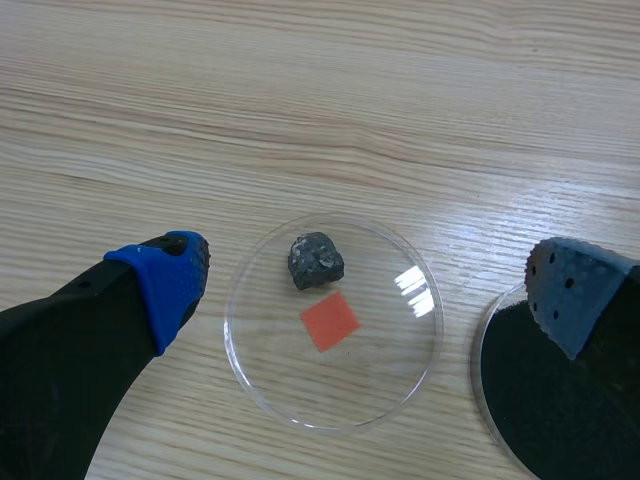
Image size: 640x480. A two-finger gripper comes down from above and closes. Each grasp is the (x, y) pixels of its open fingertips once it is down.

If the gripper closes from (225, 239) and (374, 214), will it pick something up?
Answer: No

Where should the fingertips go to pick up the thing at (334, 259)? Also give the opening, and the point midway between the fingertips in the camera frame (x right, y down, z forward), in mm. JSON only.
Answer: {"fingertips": [[263, 268], [364, 252]], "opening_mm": 46, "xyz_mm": [-4, 6, 176]}

